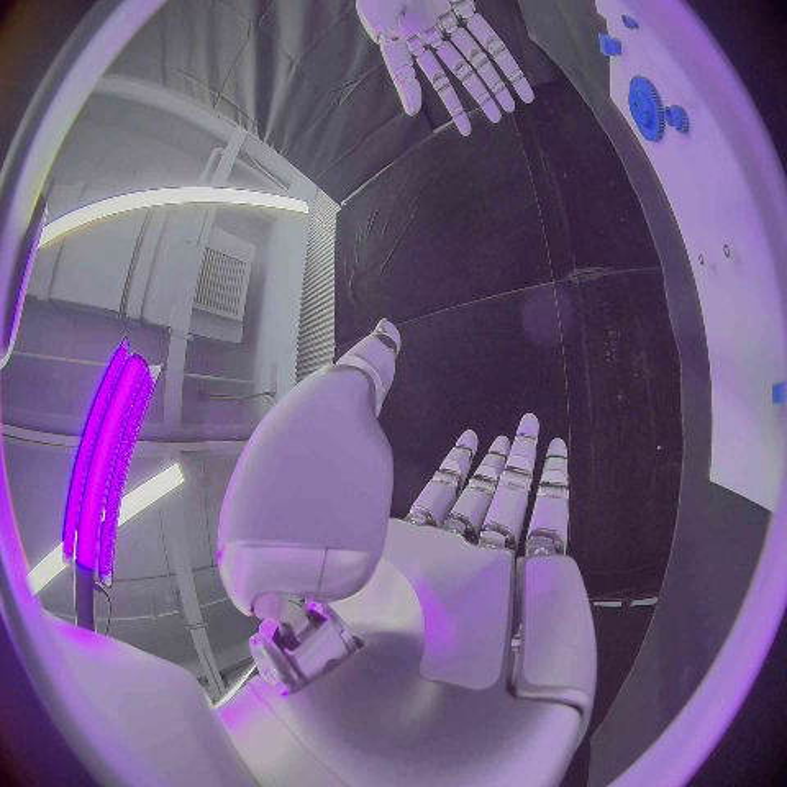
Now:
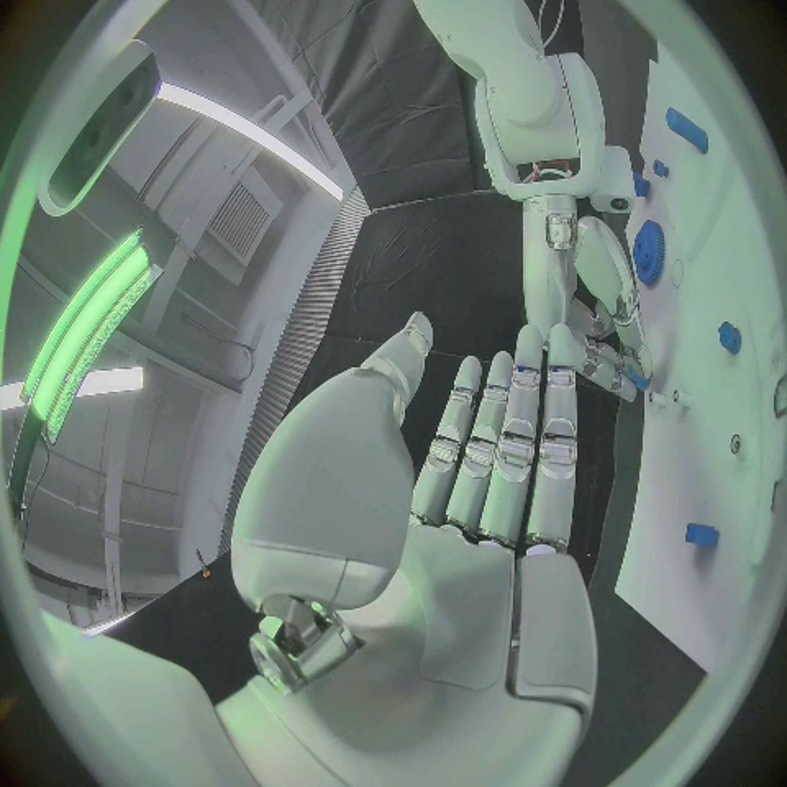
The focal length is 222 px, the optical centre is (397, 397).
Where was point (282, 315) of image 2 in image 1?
[291, 347]
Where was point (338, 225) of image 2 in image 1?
[313, 236]
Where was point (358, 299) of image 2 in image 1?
[357, 294]
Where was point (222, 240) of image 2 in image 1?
[211, 309]
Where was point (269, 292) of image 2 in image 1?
[271, 332]
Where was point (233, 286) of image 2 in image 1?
[236, 344]
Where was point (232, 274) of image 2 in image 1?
[231, 335]
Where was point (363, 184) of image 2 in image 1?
[323, 184]
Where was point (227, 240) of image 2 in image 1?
[215, 306]
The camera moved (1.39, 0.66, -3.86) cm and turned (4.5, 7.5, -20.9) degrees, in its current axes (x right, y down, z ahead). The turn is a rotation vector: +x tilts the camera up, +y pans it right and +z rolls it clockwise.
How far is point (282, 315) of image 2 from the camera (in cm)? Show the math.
Same point in image 1: (291, 347)
Lens distortion: too large to triangulate
Depth by eye ≈ 150.1 cm
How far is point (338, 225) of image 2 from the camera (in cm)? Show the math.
Same point in image 1: (313, 236)
Lens distortion: too large to triangulate
Depth by eye ≈ 152.5 cm
